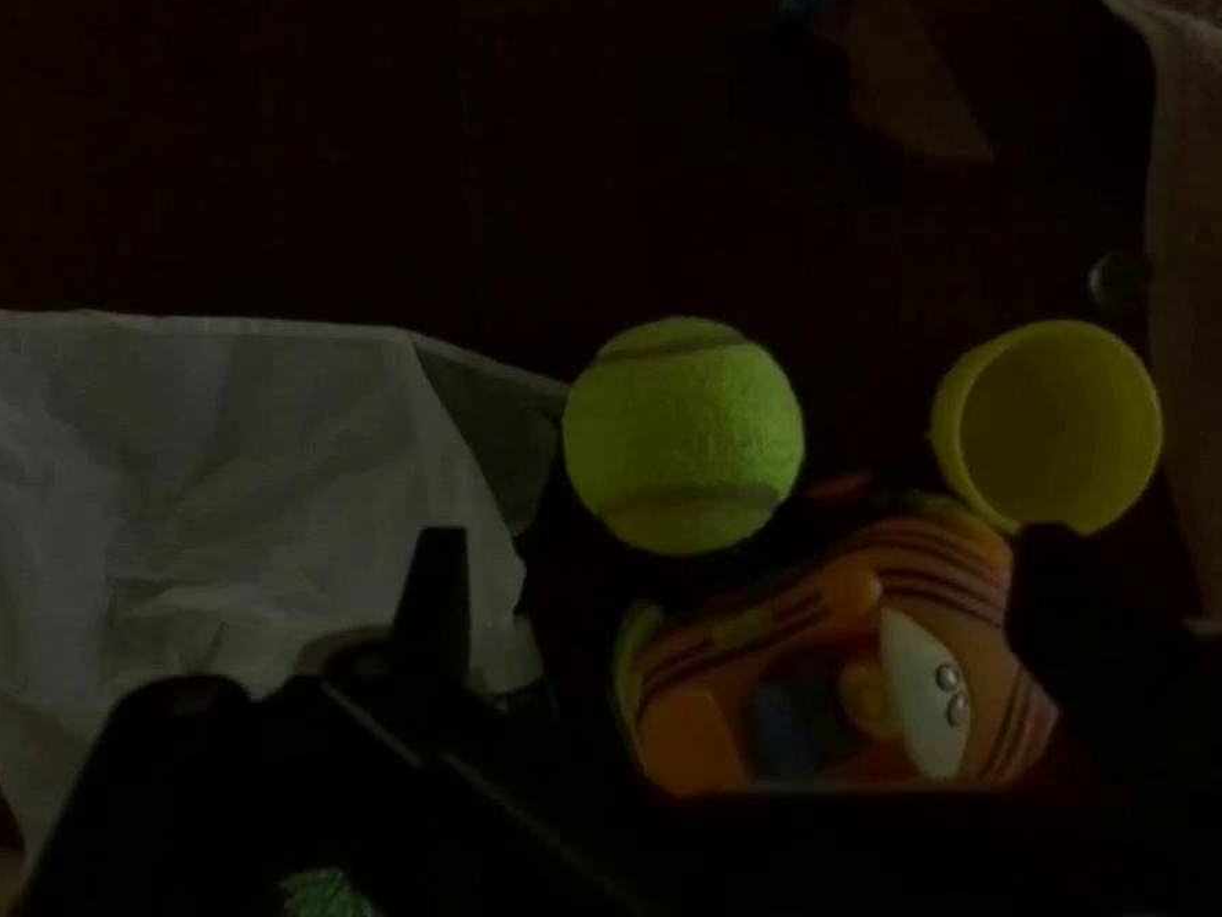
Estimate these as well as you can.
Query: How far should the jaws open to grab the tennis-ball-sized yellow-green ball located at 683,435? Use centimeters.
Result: ~6.1 cm.
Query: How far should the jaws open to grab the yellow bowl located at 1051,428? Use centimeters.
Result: ~5.9 cm.
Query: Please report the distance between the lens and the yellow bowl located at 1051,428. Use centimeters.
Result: ~28.9 cm.
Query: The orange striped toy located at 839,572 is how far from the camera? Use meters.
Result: ~0.265 m.
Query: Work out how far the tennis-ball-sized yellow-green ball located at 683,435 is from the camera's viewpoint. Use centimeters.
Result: ~25.1 cm.
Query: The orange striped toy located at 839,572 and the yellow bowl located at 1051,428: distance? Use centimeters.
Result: ~8.0 cm.
